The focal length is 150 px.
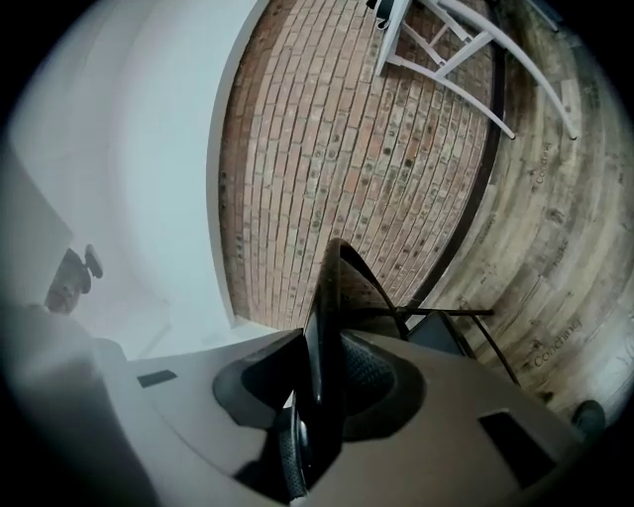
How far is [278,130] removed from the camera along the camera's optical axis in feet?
1.817

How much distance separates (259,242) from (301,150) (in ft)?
1.812

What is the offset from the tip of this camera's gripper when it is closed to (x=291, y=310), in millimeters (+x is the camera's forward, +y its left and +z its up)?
(996, 207, -356)

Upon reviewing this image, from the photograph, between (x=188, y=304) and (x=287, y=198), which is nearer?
(x=287, y=198)

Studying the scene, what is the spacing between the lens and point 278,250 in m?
0.859

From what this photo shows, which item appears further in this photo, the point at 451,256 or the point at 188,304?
the point at 188,304

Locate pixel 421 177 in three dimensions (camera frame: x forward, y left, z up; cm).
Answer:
(56.3, -46.8, 36.7)

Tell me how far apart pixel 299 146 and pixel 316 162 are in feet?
0.365

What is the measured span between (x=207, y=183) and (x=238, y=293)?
2.797 ft

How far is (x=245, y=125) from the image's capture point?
1.798ft

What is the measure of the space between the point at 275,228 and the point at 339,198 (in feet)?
1.224

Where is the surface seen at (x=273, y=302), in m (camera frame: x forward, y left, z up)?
(1.091, 0.350, -0.346)

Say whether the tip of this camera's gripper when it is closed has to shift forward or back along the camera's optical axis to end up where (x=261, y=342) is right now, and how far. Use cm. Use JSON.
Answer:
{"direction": "back", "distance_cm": 2.7}

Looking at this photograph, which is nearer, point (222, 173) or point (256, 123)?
point (256, 123)

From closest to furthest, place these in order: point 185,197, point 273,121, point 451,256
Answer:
point 273,121 < point 185,197 < point 451,256

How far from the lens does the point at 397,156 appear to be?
54.2cm

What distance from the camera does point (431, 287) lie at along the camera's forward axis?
819 mm

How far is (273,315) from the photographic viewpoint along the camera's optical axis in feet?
3.851

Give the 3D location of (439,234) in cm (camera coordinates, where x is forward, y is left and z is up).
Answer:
(67.0, -63.8, 12.4)

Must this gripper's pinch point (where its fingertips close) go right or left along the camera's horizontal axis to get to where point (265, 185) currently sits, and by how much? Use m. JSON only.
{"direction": "left", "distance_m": 0.264}

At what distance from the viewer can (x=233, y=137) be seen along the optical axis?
1.900ft

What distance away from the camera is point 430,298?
0.817m

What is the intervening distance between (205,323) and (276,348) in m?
1.649

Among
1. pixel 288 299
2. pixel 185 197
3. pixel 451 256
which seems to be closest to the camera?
pixel 185 197

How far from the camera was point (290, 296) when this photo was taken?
3.372 ft

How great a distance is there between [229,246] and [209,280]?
284 millimetres

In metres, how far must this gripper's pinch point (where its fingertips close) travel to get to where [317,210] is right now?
0.673
